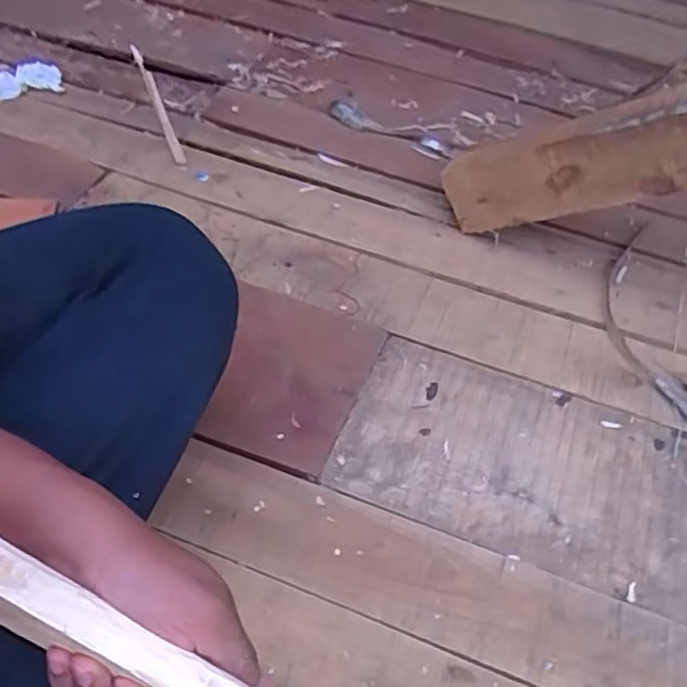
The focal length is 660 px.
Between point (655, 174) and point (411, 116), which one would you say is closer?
point (655, 174)

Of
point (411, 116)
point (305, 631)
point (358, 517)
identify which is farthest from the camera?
point (411, 116)

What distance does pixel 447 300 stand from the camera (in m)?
0.741

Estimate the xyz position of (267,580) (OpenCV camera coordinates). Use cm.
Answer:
(-5.9, 18.6, 50.5)

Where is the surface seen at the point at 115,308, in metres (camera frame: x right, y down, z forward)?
(-0.136, -0.020, 0.396)

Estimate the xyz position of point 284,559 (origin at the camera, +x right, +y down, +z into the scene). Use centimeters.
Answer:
(-4.7, 17.2, 51.7)

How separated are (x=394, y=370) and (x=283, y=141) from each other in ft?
1.369

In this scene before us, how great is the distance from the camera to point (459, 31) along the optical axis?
1.227 m

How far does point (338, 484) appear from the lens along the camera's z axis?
0.577m

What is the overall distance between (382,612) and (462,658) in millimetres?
67

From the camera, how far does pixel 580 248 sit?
0.821 metres

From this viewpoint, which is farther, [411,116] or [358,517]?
[411,116]

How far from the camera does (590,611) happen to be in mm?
503

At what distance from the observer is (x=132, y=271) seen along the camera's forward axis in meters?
0.415

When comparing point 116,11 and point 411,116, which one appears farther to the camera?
point 116,11

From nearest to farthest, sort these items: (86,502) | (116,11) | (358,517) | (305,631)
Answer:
(86,502), (305,631), (358,517), (116,11)

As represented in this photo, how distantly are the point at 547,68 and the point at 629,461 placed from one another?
0.792 m

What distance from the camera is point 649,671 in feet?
1.552

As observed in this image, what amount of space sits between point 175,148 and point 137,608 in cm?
73.3

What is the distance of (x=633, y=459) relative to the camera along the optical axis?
61.5cm

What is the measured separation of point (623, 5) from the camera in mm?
1366

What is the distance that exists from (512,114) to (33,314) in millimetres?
834

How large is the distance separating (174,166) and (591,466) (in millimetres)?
622
